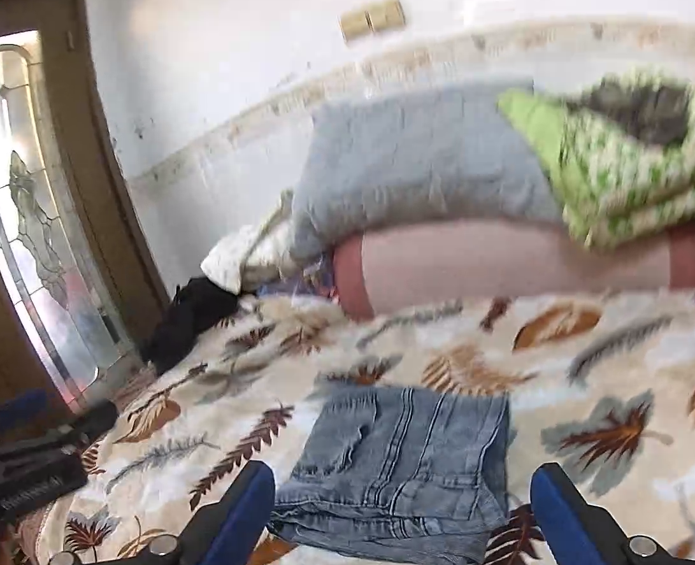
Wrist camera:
Q: Locate the pants with one point.
A: 406,475
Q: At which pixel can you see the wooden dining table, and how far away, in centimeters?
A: can't see any wooden dining table
Q: Depth-wise, which is further back, the spot at pixel 358,432 or the spot at pixel 244,172?
A: spot at pixel 244,172
